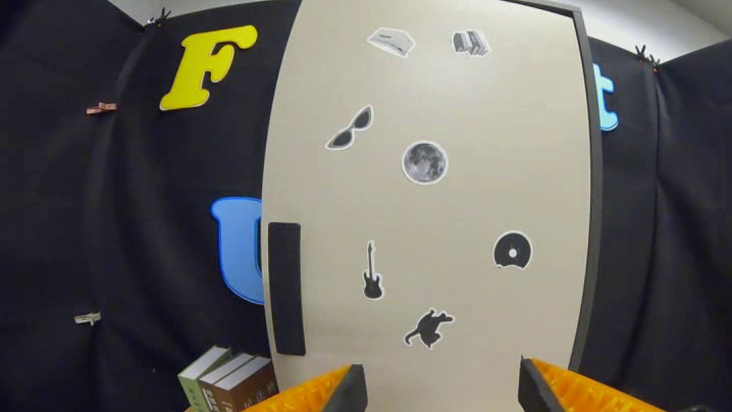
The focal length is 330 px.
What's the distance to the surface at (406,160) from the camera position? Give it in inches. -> ~10.3 in
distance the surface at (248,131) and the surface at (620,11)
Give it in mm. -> ~1601 mm
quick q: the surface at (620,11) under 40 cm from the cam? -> no
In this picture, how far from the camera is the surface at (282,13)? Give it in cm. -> ~63.6 cm
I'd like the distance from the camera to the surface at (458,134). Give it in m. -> ~0.260 m
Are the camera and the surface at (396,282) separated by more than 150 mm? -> yes
